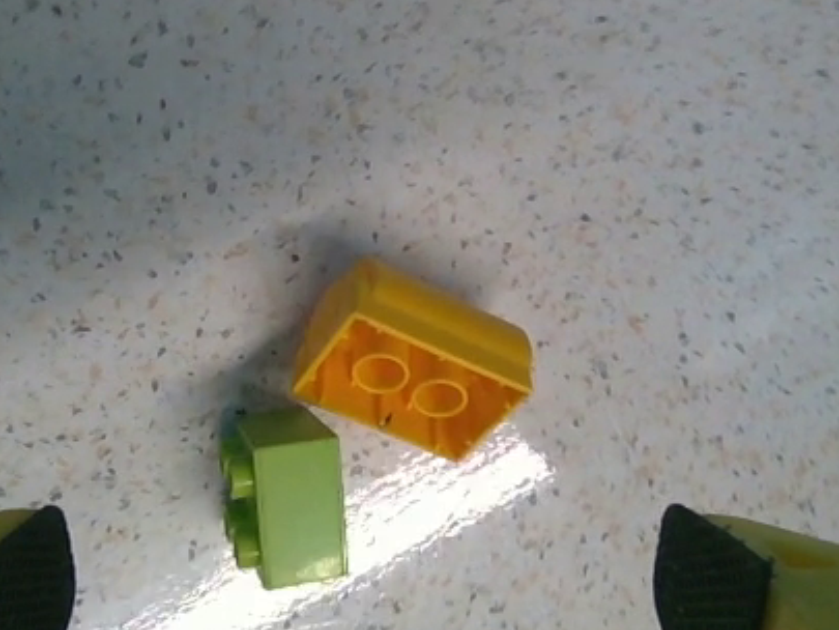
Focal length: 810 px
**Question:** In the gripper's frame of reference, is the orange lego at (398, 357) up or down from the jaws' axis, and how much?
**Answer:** 0.030m down

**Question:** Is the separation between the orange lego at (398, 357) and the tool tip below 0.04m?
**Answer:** No

